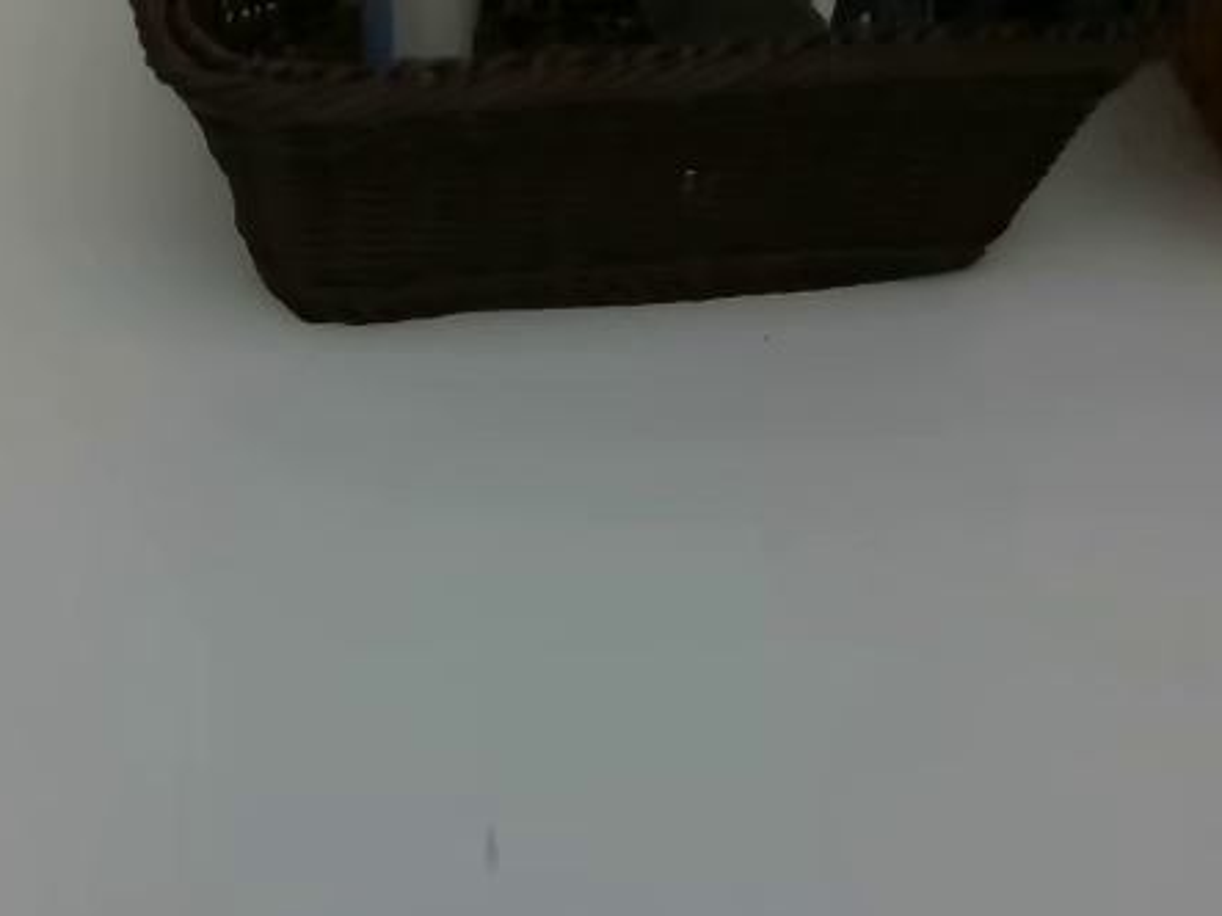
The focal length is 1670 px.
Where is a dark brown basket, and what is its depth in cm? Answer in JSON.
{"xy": [597, 166], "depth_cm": 48.3}
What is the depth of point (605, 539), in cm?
48.6
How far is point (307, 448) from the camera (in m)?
0.50
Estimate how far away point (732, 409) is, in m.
0.52
